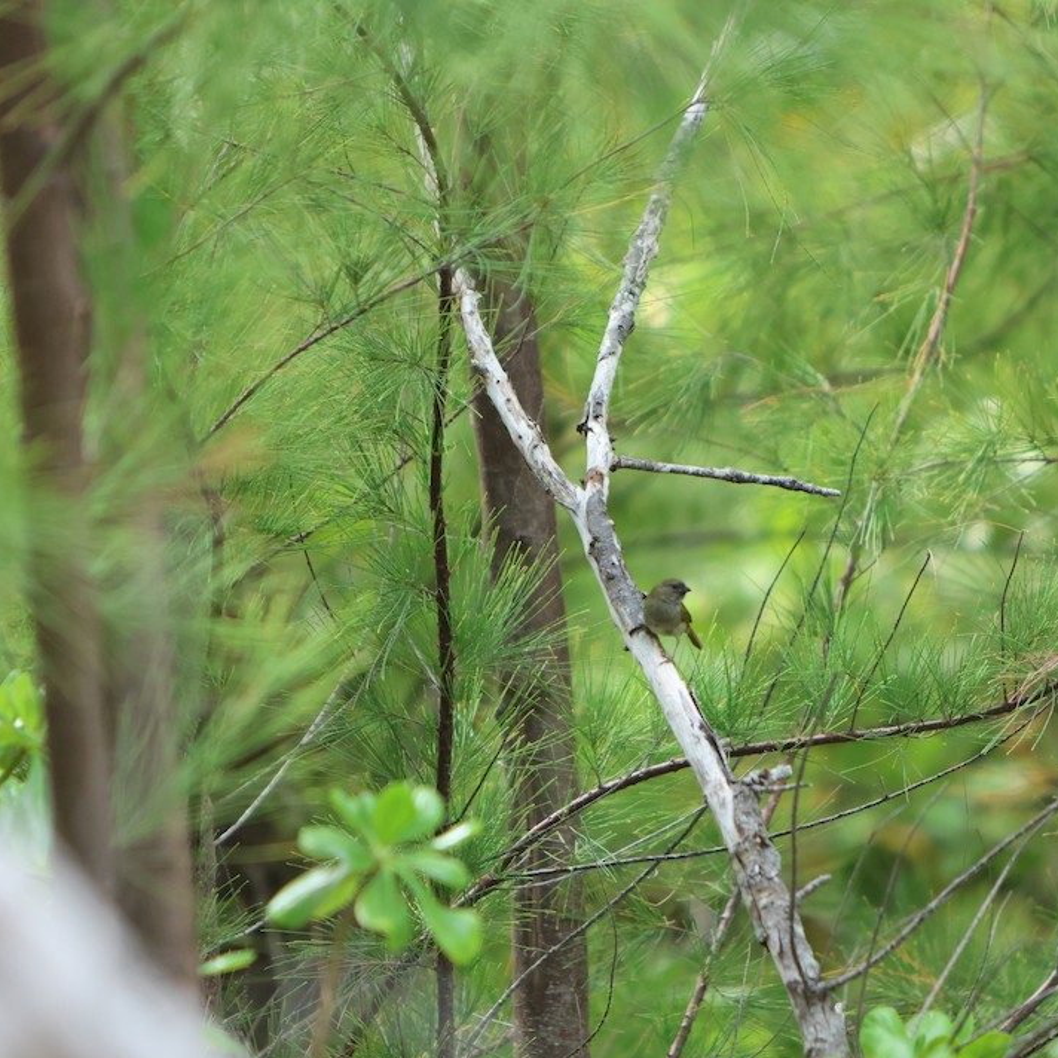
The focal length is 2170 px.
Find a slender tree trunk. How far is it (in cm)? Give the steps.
Position in the image: (143, 578)
Edge pixels: (107, 0), (179, 984)
Span in the image = √((179 - 107)² + (984 - 0)²) = 987 px
Real span ≈ 92.3 cm
Depth = focal length · real span / span in the image = 2170 · 92.3 / 987 = 202.9 cm
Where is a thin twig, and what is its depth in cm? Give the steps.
Position in the image: (722, 474)
Edge pixels: (612, 461), (841, 492)
Span in the image = √((841 - 612)² + (492 - 461)²) = 231 px
Real span ≈ 28.4 cm
Depth = focal length · real span / span in the image = 2170 · 28.4 / 231 = 266.8 cm
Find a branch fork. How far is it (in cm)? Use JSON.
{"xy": [639, 641], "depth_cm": 249.5}
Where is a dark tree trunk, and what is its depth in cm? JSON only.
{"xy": [535, 739], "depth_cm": 337.6}
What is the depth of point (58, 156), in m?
1.96
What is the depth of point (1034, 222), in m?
4.49
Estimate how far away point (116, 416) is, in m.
2.04
